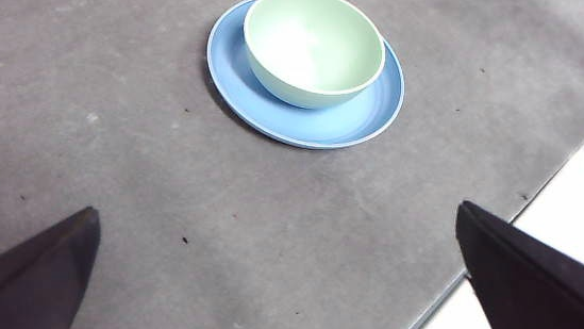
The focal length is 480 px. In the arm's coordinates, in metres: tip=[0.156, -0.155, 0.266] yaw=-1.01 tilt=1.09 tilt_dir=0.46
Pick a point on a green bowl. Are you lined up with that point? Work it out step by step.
Green bowl: at (314, 49)
Going straight down, the gripper lands: below the picture
Offset right in the picture ~ 0.081 m
Offset up in the picture ~ 0.328 m
Picture right, in the arm's axes = (cos(yaw), sin(yaw)) = (cos(-1.01), sin(-1.01)) = (0.532, -0.847)
Picture up, in the arm's axes = (-sin(yaw), cos(yaw)) = (0.847, 0.532)
Move = offset right * picture right + offset up * picture up = 0.081 * (0.532, -0.847) + 0.328 * (0.847, 0.532) = (0.321, 0.106) m
New position = tip + move = (0.156, -0.155) + (0.321, 0.106) = (0.477, -0.049) m
Distance to move = sqrt(0.321**2 + 0.106**2) = 0.338 m
Lined up (within 0.02 m)? 0.338 >= 0.02, so no
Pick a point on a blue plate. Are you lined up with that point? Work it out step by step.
Blue plate: at (357, 117)
Going straight down, the gripper lands: below the picture
Offset right in the picture ~ 0.120 m
Offset up in the picture ~ 0.240 m
Picture right, in the arm's axes = (cos(yaw), sin(yaw)) = (cos(-1.01), sin(-1.01)) = (0.532, -0.847)
Picture up, in the arm's axes = (-sin(yaw), cos(yaw)) = (0.847, 0.532)
Move = offset right * picture right + offset up * picture up = 0.120 * (0.532, -0.847) + 0.240 * (0.847, 0.532) = (0.267, 0.026) m
New position = tip + move = (0.156, -0.155) + (0.267, 0.026) = (0.423, -0.129) m
Distance to move = sqrt(0.267**2 + 0.026**2) = 0.268 m
Lined up (within 0.02 m)? 0.268 >= 0.02, so no
